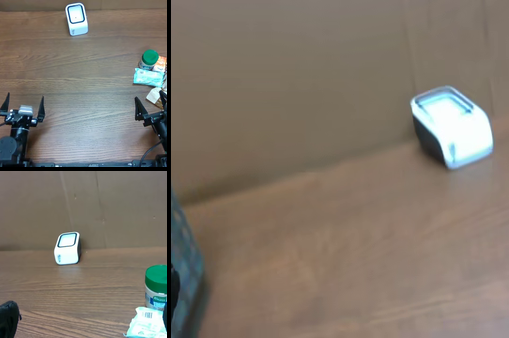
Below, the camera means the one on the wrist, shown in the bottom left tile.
Operator: How far left or right should I steer the arm to line up with the green-lidded jar near (163, 286)? Measure in cm. Tell me briefly.
Robot: Just about 12.5 centimeters right.
Operator: I'm trying to aim at the teal packet near (148, 321) — tell me the sideways and up/down shift. Measure in cm. Reply in plain English.
Robot: Needs 10.2 centimeters right and 15.3 centimeters down to point at the teal packet near (148, 321).
Operator: How far does the hand need to go straight ahead to be even with the teal packet near (148, 321)? Measure in cm. Answer in a sentence.
Robot: I'd say 12.3 centimeters.
